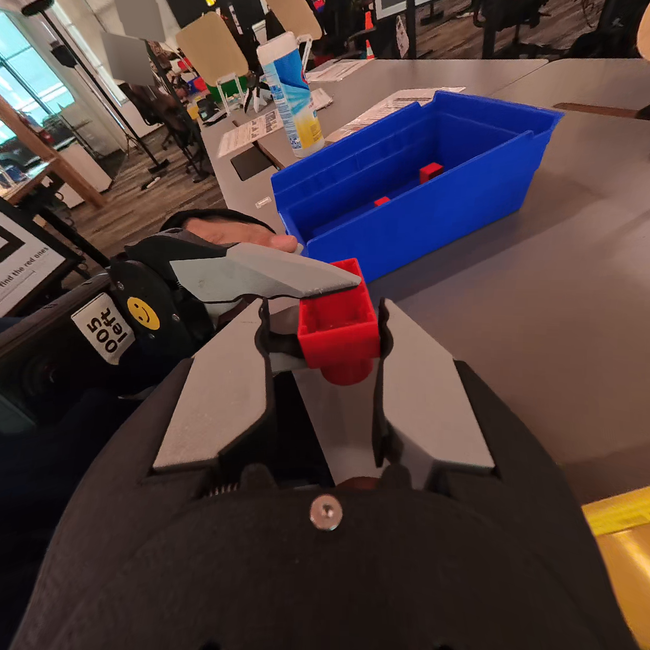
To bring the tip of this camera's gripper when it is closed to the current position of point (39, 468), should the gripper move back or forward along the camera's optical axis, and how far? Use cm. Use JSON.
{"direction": "forward", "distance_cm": 6.7}

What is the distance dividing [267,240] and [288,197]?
31.4 cm

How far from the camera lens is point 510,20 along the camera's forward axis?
1.969m

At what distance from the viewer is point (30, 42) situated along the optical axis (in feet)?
13.713

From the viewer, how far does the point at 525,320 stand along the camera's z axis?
0.856 feet

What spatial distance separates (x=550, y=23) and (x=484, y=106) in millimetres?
4172

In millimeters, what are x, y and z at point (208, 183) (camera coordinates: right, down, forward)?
(-1406, -1709, 3298)

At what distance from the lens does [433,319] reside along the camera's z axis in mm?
293

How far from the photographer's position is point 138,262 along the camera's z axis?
0.154m

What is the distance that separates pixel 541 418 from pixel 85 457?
38.7cm

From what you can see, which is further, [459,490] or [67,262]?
[67,262]

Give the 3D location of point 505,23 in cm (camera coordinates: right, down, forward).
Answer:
(131.5, -218.8, 198.2)

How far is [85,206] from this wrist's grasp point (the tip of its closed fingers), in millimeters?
6320

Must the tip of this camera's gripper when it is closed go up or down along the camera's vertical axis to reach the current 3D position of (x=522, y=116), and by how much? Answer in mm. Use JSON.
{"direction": "up", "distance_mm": 214}

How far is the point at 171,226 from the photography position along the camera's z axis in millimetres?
199

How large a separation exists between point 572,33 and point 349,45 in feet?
7.186

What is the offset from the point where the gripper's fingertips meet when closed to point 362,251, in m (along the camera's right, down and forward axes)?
(0.043, -0.070, 0.158)

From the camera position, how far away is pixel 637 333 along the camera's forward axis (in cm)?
22.4

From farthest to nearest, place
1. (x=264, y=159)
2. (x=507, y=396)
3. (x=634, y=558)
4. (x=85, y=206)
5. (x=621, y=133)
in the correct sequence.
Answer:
(x=85, y=206) → (x=264, y=159) → (x=621, y=133) → (x=507, y=396) → (x=634, y=558)

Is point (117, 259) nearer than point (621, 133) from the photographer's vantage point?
Yes

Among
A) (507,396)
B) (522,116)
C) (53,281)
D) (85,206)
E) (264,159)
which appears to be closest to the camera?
(507,396)

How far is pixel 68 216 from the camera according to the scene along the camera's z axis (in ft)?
11.311

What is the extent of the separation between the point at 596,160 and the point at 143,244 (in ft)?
1.733

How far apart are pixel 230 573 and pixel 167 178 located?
5.066 metres

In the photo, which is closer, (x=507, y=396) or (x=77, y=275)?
(x=507, y=396)

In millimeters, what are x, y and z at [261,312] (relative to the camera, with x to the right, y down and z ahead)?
(-27, -5, 118)

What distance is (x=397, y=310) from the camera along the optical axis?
0.120 metres
